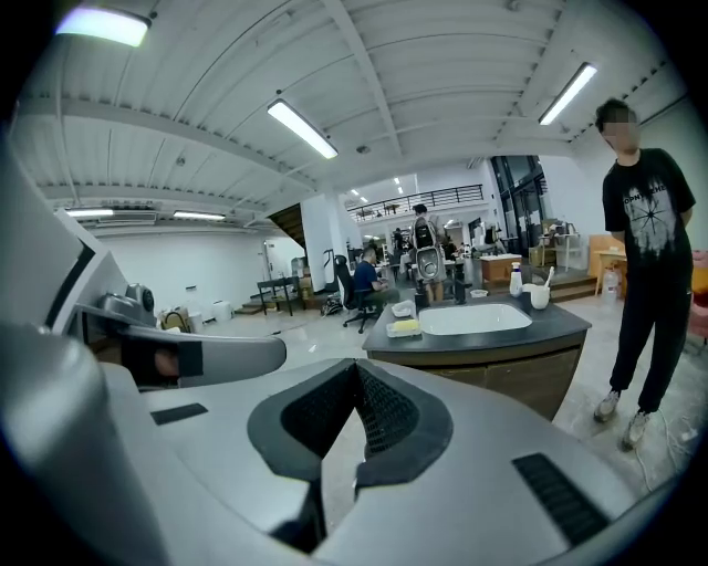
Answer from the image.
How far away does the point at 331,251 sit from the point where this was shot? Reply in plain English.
The point at 331,251 sits about 4.01 m away.

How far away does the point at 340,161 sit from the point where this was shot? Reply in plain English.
The point at 340,161 sits about 2.74 m away.

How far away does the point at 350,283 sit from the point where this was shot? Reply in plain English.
The point at 350,283 sits about 2.55 m away.

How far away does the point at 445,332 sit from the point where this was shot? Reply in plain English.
The point at 445,332 sits about 0.74 m away.

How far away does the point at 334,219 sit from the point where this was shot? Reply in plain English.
The point at 334,219 sits about 3.31 m away.

